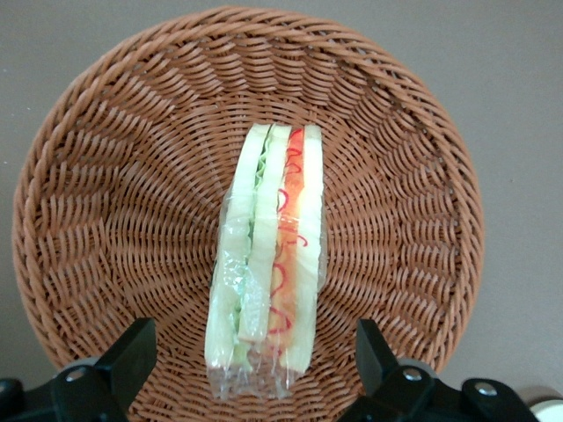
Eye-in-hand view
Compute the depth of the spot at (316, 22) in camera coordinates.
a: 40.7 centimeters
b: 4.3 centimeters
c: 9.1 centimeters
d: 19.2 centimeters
d
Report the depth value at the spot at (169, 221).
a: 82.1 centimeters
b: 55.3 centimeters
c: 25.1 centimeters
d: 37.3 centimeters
c
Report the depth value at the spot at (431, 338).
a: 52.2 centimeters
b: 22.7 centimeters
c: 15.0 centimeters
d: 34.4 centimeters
b
